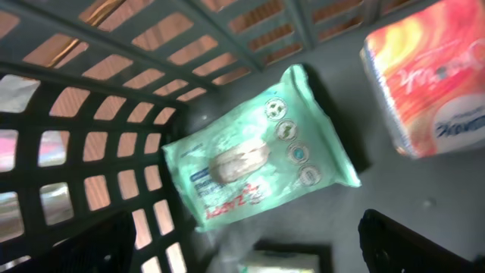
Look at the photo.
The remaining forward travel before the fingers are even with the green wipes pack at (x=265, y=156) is 0.066 m.
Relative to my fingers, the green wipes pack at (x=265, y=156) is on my right.
